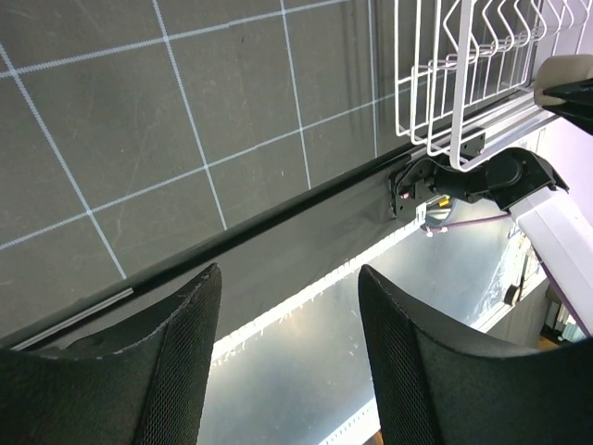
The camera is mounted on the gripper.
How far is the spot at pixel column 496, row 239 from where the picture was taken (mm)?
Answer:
approximately 740 mm
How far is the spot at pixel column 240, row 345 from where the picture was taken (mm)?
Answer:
approximately 442 mm
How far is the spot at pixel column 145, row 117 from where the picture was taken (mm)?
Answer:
approximately 291 mm
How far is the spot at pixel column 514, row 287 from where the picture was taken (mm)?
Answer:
approximately 891 mm
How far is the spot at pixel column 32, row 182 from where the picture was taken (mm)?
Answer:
approximately 265 mm
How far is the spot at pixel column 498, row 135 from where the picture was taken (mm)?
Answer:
approximately 598 mm
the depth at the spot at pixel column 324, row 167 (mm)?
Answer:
approximately 417 mm
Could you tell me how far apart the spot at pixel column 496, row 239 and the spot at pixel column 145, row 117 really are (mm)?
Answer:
approximately 705 mm
